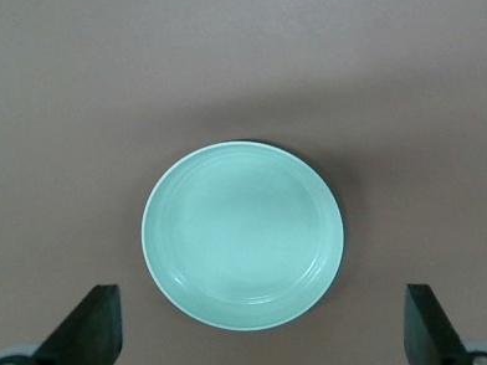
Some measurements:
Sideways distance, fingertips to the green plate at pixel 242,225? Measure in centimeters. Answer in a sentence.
Measured left/right from the fingertips, the green plate at pixel 242,225 sits 4.3 cm to the left.
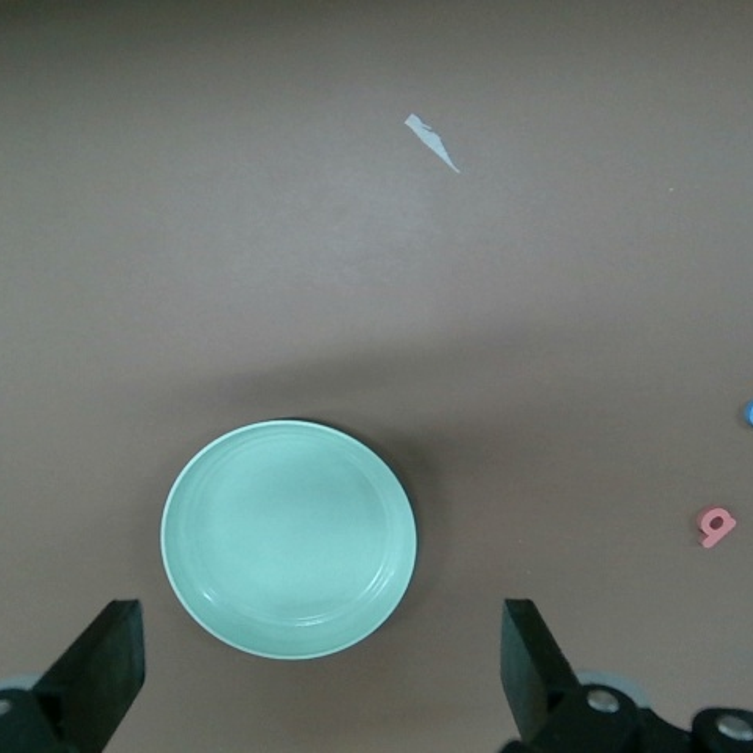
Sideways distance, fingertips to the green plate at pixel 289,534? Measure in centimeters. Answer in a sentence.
Measured left/right from the fingertips, the green plate at pixel 289,534 sits 4.9 cm to the left.
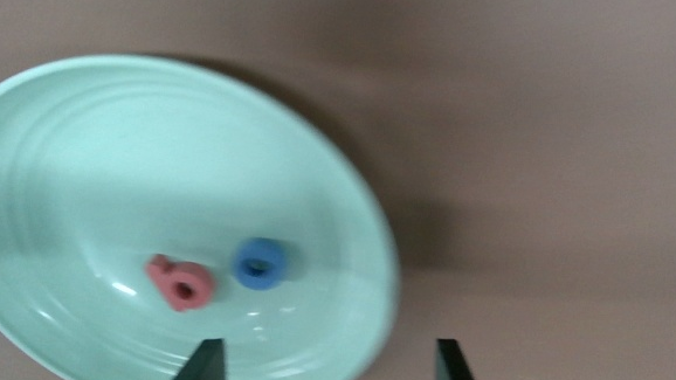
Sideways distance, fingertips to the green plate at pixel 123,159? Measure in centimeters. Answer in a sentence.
Measured left/right from the fingertips, the green plate at pixel 123,159 sits 9.3 cm to the left.
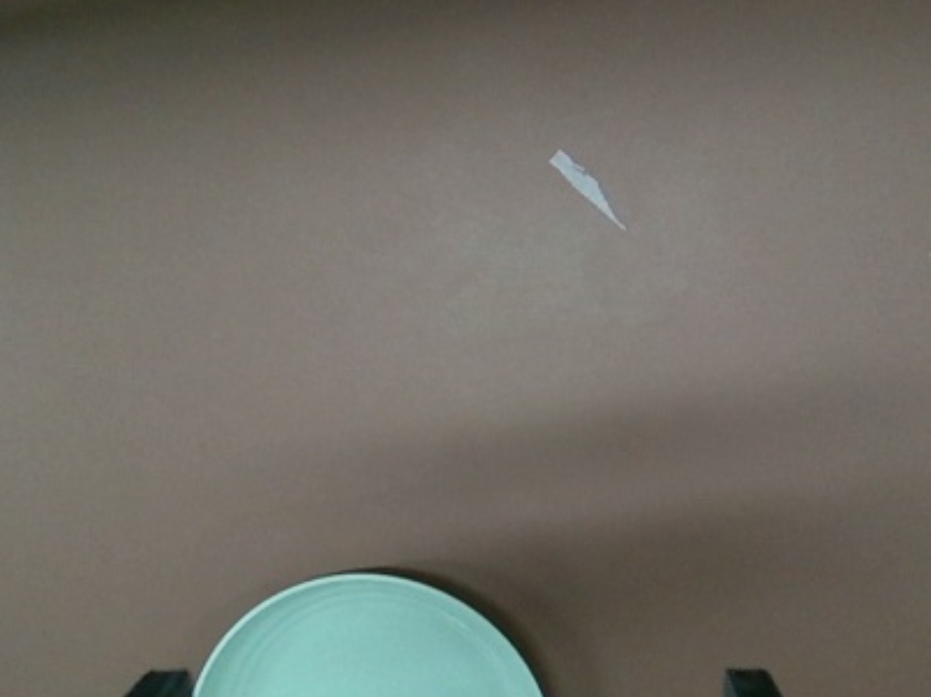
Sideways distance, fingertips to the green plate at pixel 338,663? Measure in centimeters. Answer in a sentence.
Measured left/right from the fingertips, the green plate at pixel 338,663 sits 8.8 cm to the left.
